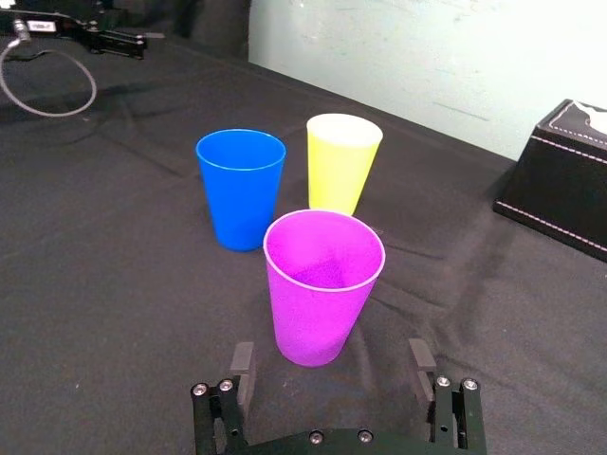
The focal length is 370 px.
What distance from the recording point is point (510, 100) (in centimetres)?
69.2

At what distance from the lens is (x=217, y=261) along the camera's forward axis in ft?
0.960

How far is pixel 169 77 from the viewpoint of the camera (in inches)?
23.91

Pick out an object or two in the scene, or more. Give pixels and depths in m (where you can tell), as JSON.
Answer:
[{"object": "purple cup", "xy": [323, 284]}, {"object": "blue cup", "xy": [241, 187], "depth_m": 0.254}]

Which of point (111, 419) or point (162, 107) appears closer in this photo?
point (111, 419)

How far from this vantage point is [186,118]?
491mm

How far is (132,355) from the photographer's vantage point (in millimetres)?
224

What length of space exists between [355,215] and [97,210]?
23.3 centimetres

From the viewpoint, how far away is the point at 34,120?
443 millimetres

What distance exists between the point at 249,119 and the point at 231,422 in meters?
0.435

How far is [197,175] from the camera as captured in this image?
15.20 inches

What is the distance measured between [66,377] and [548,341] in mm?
313

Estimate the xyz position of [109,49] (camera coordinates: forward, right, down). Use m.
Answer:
(0.385, -0.206, -0.191)

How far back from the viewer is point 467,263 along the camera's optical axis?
0.322 metres

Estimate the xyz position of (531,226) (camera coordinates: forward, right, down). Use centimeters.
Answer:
(37.1, 22.4, -0.7)

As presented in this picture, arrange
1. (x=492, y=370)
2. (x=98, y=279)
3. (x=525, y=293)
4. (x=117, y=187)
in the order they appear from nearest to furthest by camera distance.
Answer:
(x=492, y=370) < (x=98, y=279) < (x=525, y=293) < (x=117, y=187)

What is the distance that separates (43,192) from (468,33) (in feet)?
2.396

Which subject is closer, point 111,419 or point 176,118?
point 111,419
